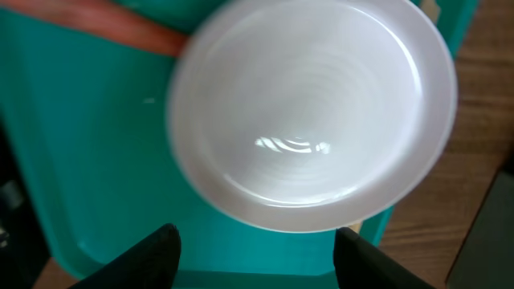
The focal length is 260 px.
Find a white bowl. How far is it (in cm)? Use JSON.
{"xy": [313, 100], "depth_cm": 19.0}
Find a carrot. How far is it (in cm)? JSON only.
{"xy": [97, 17], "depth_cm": 14.7}
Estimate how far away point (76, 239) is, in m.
0.252
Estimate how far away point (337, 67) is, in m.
0.178
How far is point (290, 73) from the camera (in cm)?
18.0
